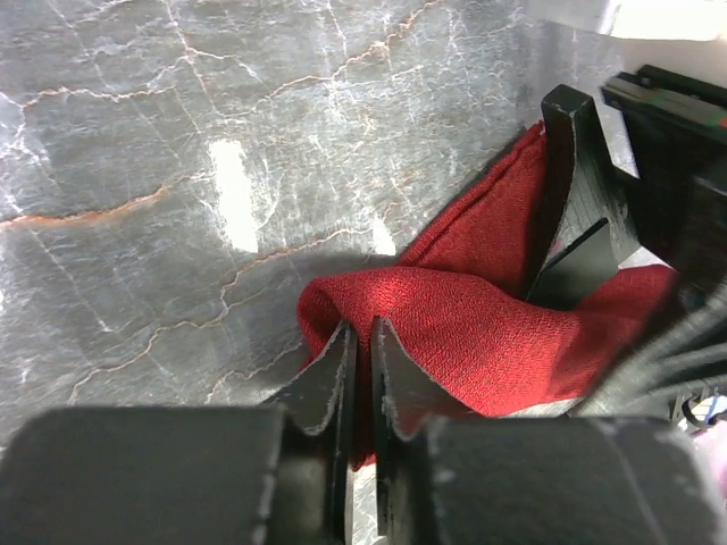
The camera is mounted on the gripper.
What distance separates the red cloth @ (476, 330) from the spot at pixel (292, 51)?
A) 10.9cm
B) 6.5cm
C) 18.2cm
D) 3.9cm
A
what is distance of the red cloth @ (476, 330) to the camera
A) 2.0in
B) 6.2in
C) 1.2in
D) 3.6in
B
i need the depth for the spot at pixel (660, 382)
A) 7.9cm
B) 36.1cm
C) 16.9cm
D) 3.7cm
C
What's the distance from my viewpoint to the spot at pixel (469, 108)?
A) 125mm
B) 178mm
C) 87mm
B
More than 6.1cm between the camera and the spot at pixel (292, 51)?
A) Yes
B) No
A
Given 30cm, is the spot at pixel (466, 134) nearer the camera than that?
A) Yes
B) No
A
